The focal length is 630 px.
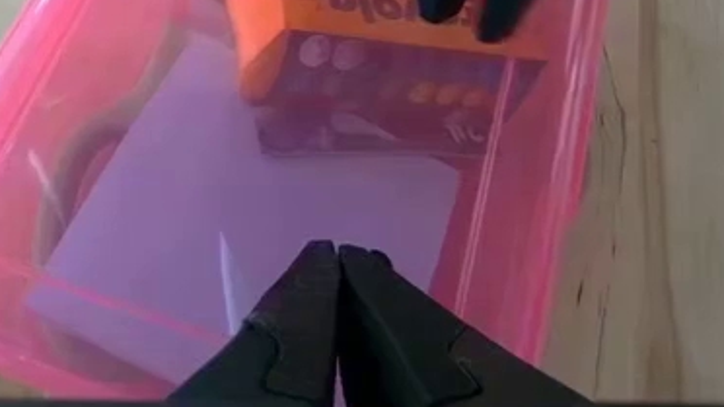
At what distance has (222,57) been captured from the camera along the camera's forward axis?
174mm

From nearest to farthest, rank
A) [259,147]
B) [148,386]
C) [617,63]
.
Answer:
[148,386], [259,147], [617,63]

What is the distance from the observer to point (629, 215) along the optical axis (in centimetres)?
17.2

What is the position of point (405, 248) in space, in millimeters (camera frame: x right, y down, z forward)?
(10, 11, 160)

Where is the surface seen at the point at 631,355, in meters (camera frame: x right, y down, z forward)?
(0.063, 0.036, 0.160)

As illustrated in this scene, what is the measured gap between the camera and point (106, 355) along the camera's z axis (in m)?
0.146

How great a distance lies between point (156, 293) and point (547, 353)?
9.5 cm

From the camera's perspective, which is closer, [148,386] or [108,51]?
[148,386]

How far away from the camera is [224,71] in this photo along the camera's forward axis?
0.173 meters

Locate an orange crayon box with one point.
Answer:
[372, 43]

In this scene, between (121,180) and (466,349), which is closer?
(466,349)

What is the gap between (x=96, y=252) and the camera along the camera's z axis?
0.508 ft

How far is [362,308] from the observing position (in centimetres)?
8.4

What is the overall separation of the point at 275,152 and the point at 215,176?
1.7 cm

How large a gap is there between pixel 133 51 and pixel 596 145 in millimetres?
132

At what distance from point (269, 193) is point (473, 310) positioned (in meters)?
0.058

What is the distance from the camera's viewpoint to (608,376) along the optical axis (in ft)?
0.515

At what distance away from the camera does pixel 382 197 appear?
0.534 ft
